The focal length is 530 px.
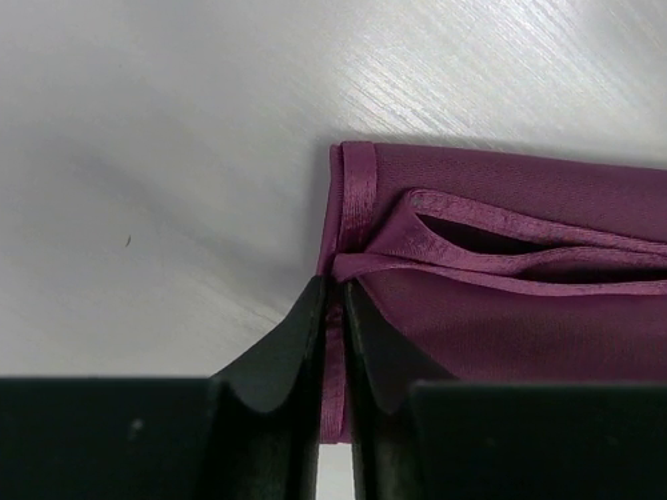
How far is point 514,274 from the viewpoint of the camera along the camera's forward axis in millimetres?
155

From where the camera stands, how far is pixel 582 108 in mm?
151

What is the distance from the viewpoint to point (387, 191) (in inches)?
5.70

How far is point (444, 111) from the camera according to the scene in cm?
14.9

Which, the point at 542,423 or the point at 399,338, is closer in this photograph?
the point at 542,423

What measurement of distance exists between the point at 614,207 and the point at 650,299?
1.37 inches

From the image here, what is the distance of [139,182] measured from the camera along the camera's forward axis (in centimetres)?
15.0

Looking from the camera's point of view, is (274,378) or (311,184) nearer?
(274,378)

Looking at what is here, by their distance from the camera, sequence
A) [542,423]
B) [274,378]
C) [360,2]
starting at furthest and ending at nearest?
[360,2] > [274,378] > [542,423]

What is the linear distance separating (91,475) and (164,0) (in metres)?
0.131

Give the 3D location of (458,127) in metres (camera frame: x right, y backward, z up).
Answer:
(0.036, -0.151, 0.036)

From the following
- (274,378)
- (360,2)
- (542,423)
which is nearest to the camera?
(542,423)

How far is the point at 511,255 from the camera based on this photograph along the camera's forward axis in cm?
15.3

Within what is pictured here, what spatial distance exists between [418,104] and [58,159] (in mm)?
102

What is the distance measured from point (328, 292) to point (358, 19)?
0.248ft

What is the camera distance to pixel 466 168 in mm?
146

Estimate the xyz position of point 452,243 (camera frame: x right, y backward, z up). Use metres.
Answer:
(0.035, -0.152, 0.002)

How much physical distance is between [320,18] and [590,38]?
77 millimetres

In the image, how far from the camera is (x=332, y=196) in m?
0.146

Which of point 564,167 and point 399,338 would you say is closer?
point 399,338

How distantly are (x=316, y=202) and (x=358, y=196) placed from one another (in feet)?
0.058

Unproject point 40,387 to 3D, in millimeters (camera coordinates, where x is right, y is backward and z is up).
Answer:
(-20, -36, -9)

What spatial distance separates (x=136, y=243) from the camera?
157 mm
